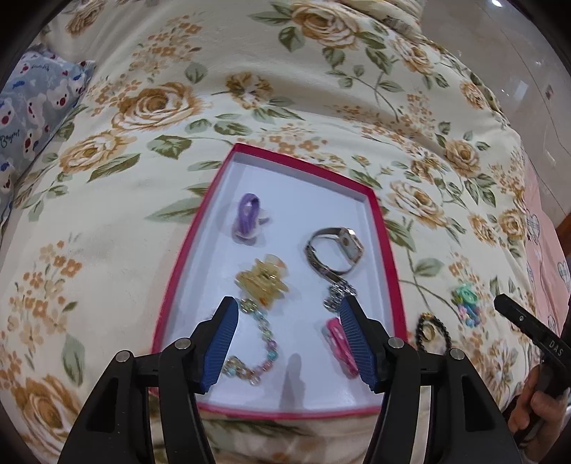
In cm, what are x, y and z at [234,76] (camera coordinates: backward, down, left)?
(-33.2, -33.1, 10.8)

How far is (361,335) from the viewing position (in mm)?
84

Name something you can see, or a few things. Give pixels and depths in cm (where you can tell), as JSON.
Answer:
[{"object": "purple hair tie", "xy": [247, 213]}, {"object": "beaded bracelet", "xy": [272, 355]}, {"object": "black bracelet", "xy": [432, 331]}, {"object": "red-rimmed white tray", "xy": [375, 210], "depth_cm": 29.0}, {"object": "silver chain", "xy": [338, 294]}, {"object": "watch", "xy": [336, 247], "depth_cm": 25.0}]

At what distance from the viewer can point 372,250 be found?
0.879 ft

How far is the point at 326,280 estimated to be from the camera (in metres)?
0.220

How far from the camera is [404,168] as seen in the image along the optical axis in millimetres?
430

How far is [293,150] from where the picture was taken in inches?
13.73

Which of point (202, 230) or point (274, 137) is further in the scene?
point (274, 137)

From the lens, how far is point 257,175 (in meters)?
0.279

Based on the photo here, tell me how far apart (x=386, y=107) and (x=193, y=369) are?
601 mm

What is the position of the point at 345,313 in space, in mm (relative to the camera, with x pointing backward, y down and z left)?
(-109, 36, -29)

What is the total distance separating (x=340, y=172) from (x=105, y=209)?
1.157 ft

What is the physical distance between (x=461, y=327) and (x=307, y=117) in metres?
0.479

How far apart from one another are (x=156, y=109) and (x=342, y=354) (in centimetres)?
48.7

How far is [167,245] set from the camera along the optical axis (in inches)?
7.48

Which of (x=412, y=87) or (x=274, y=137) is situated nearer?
(x=274, y=137)

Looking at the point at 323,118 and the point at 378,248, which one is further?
the point at 323,118

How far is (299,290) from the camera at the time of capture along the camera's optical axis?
20.5 centimetres
